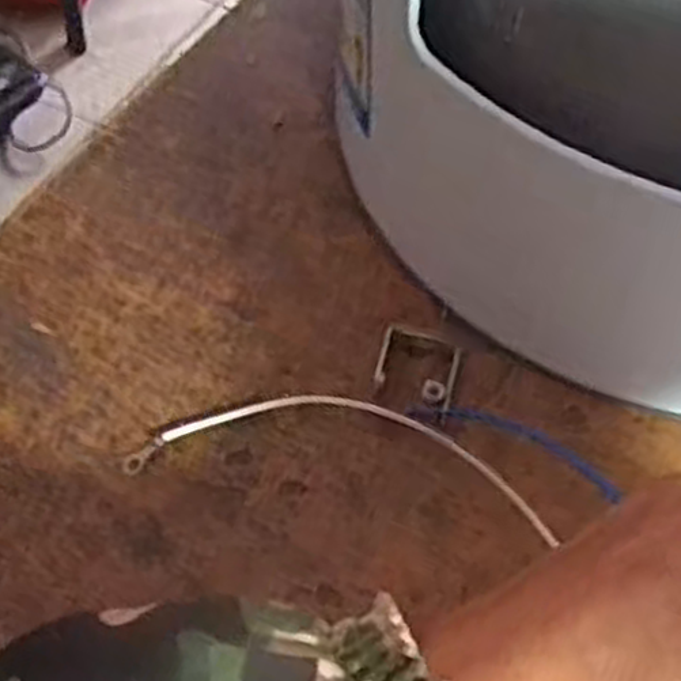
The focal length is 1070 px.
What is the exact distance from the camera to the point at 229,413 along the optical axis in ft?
1.051

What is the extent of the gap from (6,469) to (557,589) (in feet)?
0.559

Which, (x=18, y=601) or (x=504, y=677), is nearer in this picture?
(x=504, y=677)

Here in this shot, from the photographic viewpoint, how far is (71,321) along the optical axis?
0.334 m

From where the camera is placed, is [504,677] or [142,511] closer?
[504,677]

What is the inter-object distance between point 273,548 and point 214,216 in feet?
0.381

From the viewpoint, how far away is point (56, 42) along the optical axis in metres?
1.438

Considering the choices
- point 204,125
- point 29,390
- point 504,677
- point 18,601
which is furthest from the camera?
point 204,125

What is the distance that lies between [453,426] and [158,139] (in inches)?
5.74

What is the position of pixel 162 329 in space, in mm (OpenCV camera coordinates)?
(-56, -3, 335)

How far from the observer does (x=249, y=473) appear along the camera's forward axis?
311 mm

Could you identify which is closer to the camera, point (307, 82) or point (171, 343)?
point (171, 343)

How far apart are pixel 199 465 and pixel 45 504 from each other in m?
0.045

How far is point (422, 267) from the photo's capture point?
1.131ft

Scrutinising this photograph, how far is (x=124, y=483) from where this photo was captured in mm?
307

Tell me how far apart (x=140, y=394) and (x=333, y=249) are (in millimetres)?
79

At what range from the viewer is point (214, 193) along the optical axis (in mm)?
361

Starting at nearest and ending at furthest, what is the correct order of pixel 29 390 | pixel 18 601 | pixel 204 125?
pixel 18 601 → pixel 29 390 → pixel 204 125

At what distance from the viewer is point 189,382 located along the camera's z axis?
1.068 ft

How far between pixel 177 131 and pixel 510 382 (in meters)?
0.147

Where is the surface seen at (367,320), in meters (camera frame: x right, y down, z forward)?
(0.008, -0.006, 0.336)

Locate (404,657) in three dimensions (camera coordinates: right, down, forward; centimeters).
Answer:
(1.2, 6.2, 20.9)

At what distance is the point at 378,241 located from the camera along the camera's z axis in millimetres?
352
